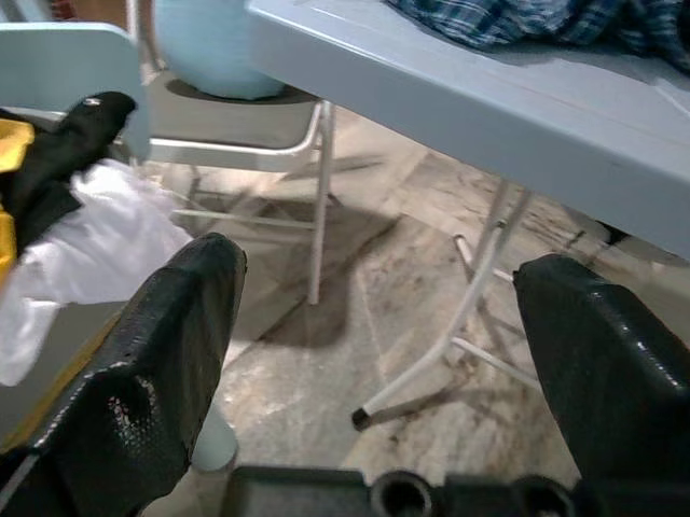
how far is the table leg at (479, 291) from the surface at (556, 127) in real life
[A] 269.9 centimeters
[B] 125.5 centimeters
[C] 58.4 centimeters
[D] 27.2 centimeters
[C] 58.4 centimeters
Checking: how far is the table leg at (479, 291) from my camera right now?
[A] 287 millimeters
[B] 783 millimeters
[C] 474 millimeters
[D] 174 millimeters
[B] 783 millimeters
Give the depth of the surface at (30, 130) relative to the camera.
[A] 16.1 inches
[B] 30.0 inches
[A] 16.1 inches
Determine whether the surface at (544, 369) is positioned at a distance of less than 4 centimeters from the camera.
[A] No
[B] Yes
[A] No
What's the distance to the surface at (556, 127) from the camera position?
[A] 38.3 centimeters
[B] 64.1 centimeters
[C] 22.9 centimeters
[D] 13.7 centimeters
[C] 22.9 centimeters
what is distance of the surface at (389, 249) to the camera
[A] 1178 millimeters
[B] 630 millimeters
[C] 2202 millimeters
[A] 1178 millimeters
